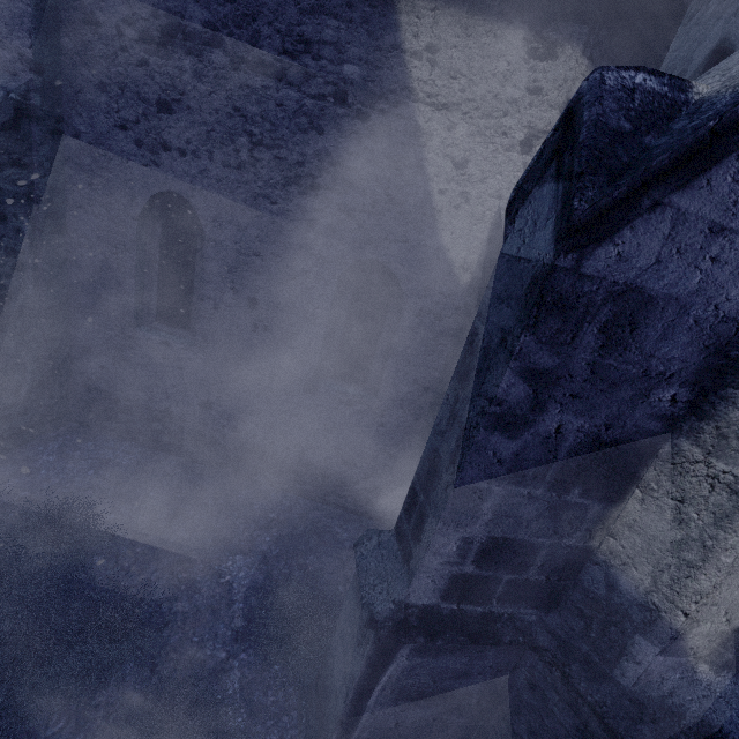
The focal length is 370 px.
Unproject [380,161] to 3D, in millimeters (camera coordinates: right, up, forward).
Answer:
(133, 2529, 4484)

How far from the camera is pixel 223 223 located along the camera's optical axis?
4.99m

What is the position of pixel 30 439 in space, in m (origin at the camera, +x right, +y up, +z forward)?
(-5.40, -1.11, 5.88)

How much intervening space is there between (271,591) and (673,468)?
182 inches

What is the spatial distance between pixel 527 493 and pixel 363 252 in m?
3.69

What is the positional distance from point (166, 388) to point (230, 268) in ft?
7.67

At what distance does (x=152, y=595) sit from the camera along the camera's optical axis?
4.33 meters

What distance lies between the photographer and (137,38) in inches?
173

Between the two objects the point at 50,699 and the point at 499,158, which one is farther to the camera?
the point at 499,158

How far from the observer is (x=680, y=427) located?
2.02 meters

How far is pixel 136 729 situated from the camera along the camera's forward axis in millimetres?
3125

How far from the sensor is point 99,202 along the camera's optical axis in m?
5.12

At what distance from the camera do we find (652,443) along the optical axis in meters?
2.08

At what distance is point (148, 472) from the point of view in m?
5.96

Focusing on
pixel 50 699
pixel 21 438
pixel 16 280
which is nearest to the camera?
pixel 50 699

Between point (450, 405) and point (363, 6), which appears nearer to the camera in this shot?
point (450, 405)

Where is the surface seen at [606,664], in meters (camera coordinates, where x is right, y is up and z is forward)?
(1.49, -1.86, 2.32)

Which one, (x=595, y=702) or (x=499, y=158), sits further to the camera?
(x=499, y=158)

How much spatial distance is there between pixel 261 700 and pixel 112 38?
24.9 ft

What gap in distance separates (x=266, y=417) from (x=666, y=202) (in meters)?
5.48

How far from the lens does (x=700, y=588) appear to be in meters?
1.94

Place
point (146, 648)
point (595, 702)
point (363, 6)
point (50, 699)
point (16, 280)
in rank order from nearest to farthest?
point (595, 702) < point (50, 699) < point (146, 648) < point (363, 6) < point (16, 280)

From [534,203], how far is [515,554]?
2054 millimetres
